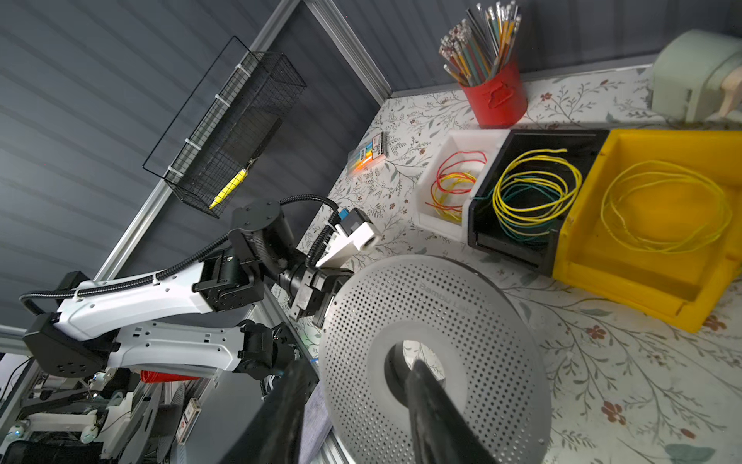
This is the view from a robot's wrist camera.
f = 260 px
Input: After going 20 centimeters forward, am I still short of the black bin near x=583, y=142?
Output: yes
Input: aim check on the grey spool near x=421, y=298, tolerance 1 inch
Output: no
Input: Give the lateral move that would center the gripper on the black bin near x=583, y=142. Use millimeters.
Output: 302 millimeters right
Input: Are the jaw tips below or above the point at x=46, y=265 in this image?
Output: below
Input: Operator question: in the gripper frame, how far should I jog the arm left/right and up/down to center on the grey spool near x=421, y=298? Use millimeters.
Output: 56 millimeters right, then 63 millimeters down
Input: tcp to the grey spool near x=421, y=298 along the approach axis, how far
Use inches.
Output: ~4.3 inches
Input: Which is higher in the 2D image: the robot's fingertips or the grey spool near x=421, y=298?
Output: the grey spool near x=421, y=298
